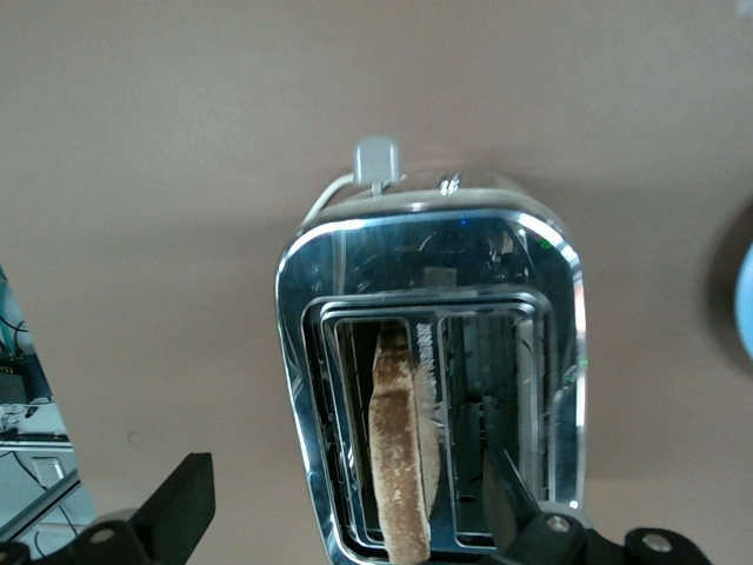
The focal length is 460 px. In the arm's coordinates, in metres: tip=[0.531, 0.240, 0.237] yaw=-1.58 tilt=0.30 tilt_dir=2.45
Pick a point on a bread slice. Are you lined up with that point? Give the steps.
Bread slice: pixel (404, 438)
Where the gripper would land: (383, 374)
Gap right in the picture ~ 0.013 m
Gap up in the picture ~ -0.017 m
Picture right, in the arm's axes = (cos(yaw), sin(yaw)) = (cos(-1.58), sin(-1.58)) = (-0.009, -1.000)
Picture up, in the arm's axes = (-sin(yaw), cos(yaw)) = (1.000, -0.009)
Move = gap right * picture right + gap up * picture up = 0.013 * (-0.009, -1.000) + (-0.017) * (1.000, -0.009) = (-0.017, -0.013) m
Goal = tip + move = (0.531, 0.240) + (-0.017, -0.013) = (0.514, 0.227) m
Length of the move = sqrt((-0.017)**2 + (-0.013)**2) = 0.021 m
Lined up (within 0.02 m)? 0.021 >= 0.02, so no
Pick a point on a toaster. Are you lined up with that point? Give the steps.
Toaster: pixel (430, 287)
Where the gripper would land: (383, 374)
Gap right in the picture ~ 0.022 m
Gap up in the picture ~ 0.043 m
Picture right, in the arm's axes = (cos(yaw), sin(yaw)) = (cos(-1.58), sin(-1.58)) = (-0.009, -1.000)
Picture up, in the arm's axes = (-sin(yaw), cos(yaw)) = (1.000, -0.009)
Move = gap right * picture right + gap up * picture up = 0.022 * (-0.009, -1.000) + 0.043 * (1.000, -0.009) = (0.043, -0.022) m
Goal = tip + move = (0.531, 0.240) + (0.043, -0.022) = (0.574, 0.218) m
Length of the move = sqrt(0.043**2 + (-0.022)**2) = 0.048 m
Lined up (within 0.02 m)? 0.048 >= 0.02, so no
